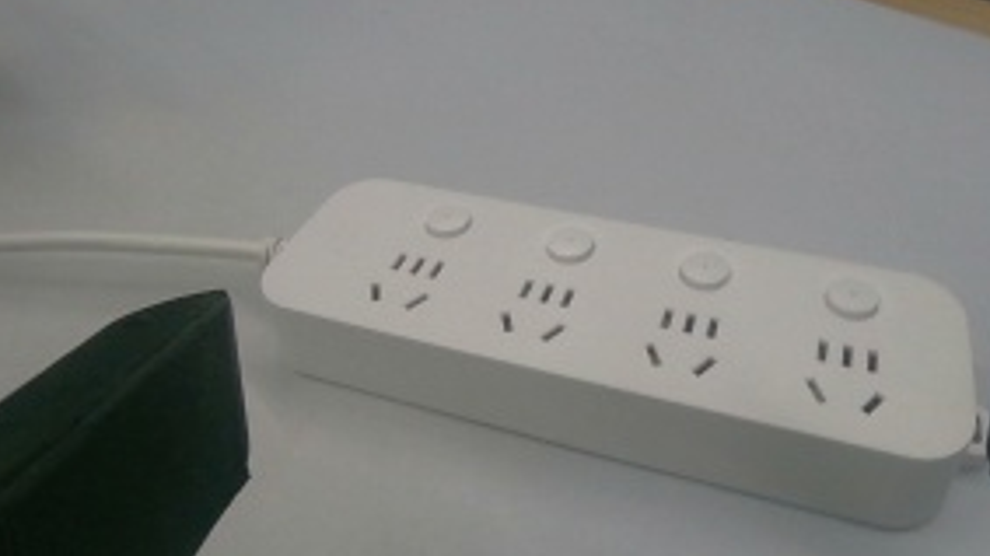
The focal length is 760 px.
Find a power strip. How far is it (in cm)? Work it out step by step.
Position in the image: (750, 368)
Edge pixels: (281, 247), (973, 420)
Apparent size = sqrt((973 - 281)^2 + (420 - 247)^2) = 713 px
True size ≈ 19.9 cm
Distance = focal length * true size / apparent size = 760 * 19.9 / 713 = 21.2 cm
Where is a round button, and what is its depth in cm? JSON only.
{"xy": [704, 267], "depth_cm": 22.6}
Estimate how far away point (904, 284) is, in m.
0.22
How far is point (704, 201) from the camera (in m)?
0.30
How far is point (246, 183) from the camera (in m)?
0.32
